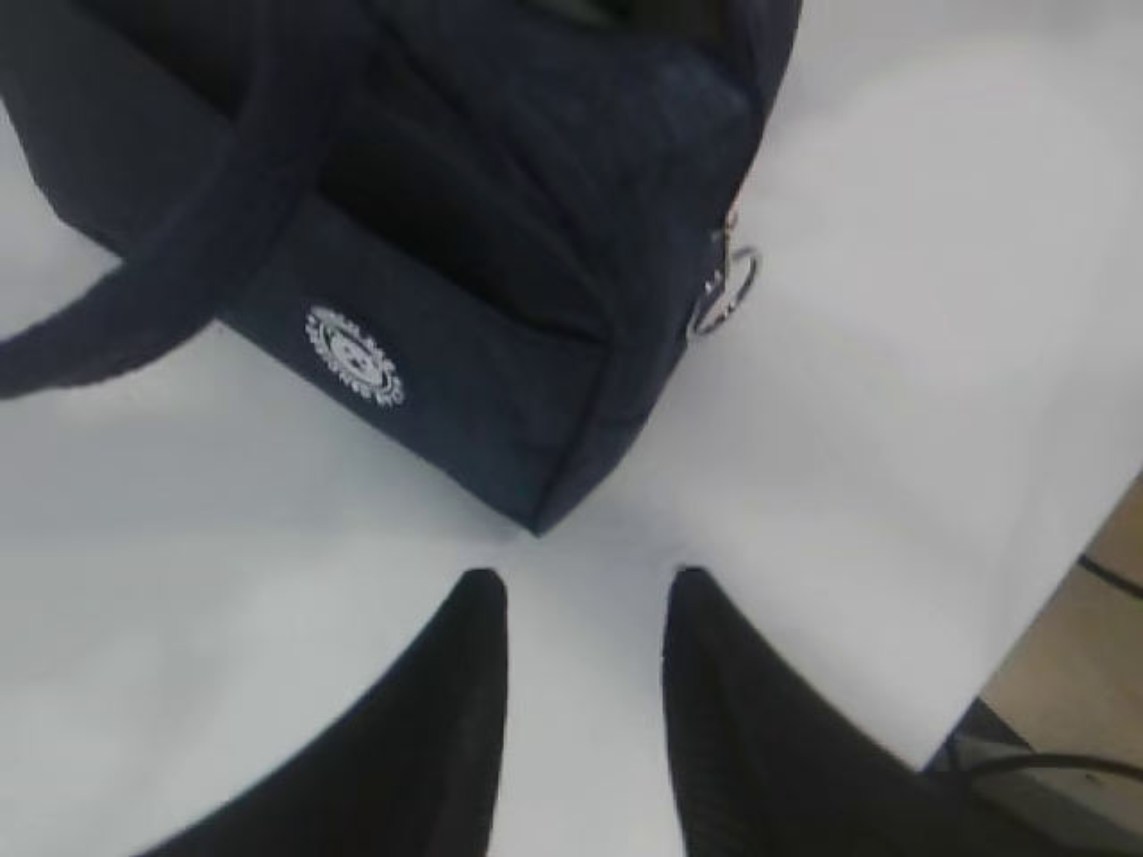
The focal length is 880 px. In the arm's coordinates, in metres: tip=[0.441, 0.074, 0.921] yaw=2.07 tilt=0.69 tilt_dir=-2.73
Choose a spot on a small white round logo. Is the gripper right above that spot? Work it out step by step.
Small white round logo: pixel (354, 357)
Spot straight below the gripper: (543, 662)
Error right in the picture ≈ -0.057 m
Error up in the picture ≈ 0.081 m
Picture right, in the arm's axes = (cos(yaw), sin(yaw)) = (cos(2.07), sin(2.07)) = (-0.479, 0.878)
Picture up, in the arm's axes = (-sin(yaw), cos(yaw)) = (-0.878, -0.479)
Move = error right * picture right + error up * picture up = -0.057 * (-0.479, 0.878) + 0.081 * (-0.878, -0.479) = (-0.044, -0.089) m
New position = tip + move = (0.441, 0.074) + (-0.044, -0.089) = (0.397, -0.015) m
Length of the move = sqrt((-0.044)^2 + (-0.089)^2) = 0.099 m
Lined up (within 0.02 m)? 0.099 >= 0.02, so no
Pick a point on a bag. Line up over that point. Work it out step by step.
Bag: pixel (454, 204)
Spot straight below the gripper: (543, 662)
Error right in the picture ≈ -0.023 m
Error up in the picture ≈ 0.079 m
Picture right, in the arm's axes = (cos(yaw), sin(yaw)) = (cos(2.07), sin(2.07)) = (-0.479, 0.878)
Picture up, in the arm's axes = (-sin(yaw), cos(yaw)) = (-0.878, -0.479)
Move = error right * picture right + error up * picture up = -0.023 * (-0.479, 0.878) + 0.079 * (-0.878, -0.479) = (-0.058, -0.058) m
New position = tip + move = (0.441, 0.074) + (-0.058, -0.058) = (0.383, 0.016) m
Length of the move = sqrt((-0.058)^2 + (-0.058)^2) = 0.082 m
Lined up before moving (within 0.02 m)? 0.082 >= 0.02, so no
